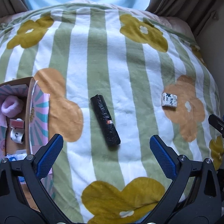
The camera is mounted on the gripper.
Kindly provide the distance between the spot at column 54, row 81 and the striped flower blanket at column 79, row 68. Use centimetres. Leave out the unit. 9.0
If I drew a straight line from the black roll at column 105, row 120 to the cardboard box at column 28, row 110, how long would it be in centimetres? Leave out the unit. 18.6
How far away from the viewer does the black roll at column 105, row 120 sit in centimetres? Leave out the unit. 26.9
How far are the spot at column 168, row 116 and the spot at column 177, row 48 from each other in centimetres? Leave out the unit. 34.5
